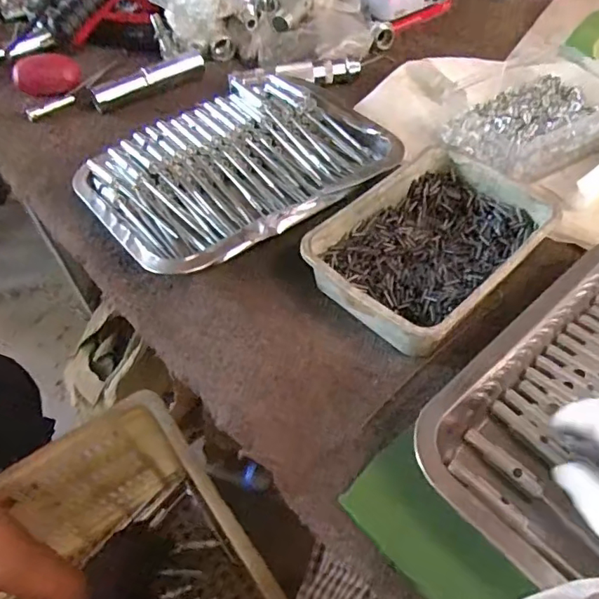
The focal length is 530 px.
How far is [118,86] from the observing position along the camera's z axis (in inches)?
21.77

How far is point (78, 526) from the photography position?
82.4 centimetres

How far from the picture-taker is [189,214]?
0.443m

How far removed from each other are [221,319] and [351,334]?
97 mm

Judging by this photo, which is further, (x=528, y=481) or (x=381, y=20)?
(x=381, y=20)

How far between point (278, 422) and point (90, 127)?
1.308 ft

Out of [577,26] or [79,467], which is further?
[79,467]

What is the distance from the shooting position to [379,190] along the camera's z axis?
1.394ft

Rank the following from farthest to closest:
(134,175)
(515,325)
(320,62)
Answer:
(320,62), (134,175), (515,325)

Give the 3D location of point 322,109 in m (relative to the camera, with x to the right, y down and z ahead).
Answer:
(0.022, -0.180, 0.507)

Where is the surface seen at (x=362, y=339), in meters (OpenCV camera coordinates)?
(0.047, 0.029, 0.391)

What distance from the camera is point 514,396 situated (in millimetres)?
344

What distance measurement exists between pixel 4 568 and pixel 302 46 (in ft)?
2.276

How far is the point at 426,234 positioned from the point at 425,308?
0.080 meters

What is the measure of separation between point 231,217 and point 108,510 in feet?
1.964

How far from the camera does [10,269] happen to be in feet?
4.172

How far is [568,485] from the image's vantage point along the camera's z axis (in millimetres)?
282

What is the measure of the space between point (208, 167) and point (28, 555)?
531mm

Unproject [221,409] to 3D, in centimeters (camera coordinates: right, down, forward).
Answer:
(-5.0, 7.1, 34.3)

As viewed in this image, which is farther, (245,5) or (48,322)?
(48,322)

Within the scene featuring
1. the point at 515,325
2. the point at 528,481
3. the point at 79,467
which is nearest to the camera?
the point at 528,481

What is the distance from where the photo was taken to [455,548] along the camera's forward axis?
0.302 meters

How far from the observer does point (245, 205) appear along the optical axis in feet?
1.486
